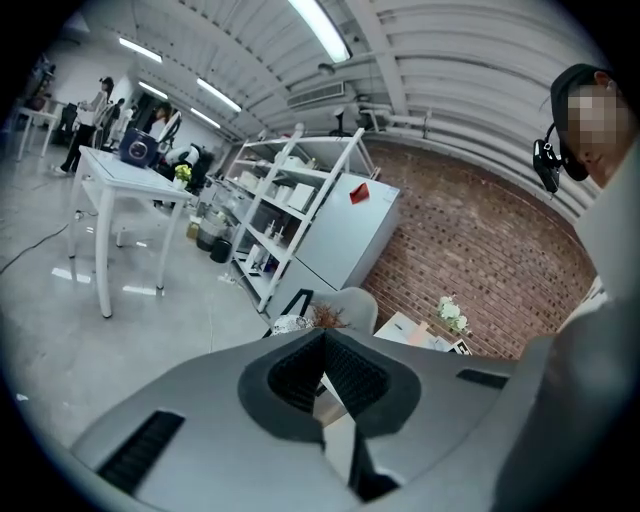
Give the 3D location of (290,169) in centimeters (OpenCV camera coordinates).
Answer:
(-37.5, -94.2, 155.8)

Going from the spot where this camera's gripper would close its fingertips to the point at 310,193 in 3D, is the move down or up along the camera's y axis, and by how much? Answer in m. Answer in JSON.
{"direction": "up", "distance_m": 0.609}

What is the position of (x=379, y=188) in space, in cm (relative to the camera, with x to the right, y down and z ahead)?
(40.9, -47.7, 103.1)

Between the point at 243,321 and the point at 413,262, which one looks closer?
the point at 243,321

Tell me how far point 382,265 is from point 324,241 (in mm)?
723

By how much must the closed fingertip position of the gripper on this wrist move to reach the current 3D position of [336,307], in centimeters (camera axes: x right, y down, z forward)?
(8.0, 32.5, 90.5)

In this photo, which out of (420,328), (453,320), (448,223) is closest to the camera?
(453,320)

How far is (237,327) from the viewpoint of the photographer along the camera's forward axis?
3.494 feet

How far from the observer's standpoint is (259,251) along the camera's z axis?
5.545 feet

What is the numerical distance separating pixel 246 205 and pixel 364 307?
1.895 m

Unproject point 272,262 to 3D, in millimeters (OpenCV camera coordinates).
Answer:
(-652, 119, 1864)

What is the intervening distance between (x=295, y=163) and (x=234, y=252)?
53.78 inches

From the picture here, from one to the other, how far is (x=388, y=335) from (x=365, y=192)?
95.3cm

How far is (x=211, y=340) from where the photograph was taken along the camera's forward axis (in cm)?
81.7

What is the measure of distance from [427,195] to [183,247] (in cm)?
293.4

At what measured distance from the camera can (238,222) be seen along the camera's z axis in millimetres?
1937

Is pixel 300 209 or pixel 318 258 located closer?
pixel 318 258

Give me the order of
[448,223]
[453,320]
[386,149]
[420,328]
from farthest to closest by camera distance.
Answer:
[386,149], [448,223], [420,328], [453,320]

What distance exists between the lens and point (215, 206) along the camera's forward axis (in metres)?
2.291

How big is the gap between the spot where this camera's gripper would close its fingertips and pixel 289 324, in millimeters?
768

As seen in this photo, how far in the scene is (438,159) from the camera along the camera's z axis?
1.350 metres

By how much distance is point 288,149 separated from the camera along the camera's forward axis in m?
1.696

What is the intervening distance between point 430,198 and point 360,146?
90.3cm

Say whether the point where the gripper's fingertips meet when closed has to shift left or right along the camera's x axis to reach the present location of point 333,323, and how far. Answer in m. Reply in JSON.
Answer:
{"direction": "right", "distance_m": 0.039}

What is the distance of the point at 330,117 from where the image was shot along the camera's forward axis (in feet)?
5.929

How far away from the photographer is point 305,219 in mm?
1269

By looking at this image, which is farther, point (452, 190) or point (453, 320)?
point (452, 190)
